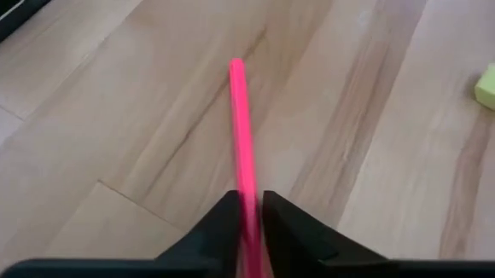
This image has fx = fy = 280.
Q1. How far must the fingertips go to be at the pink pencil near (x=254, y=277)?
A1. 1.1 inches

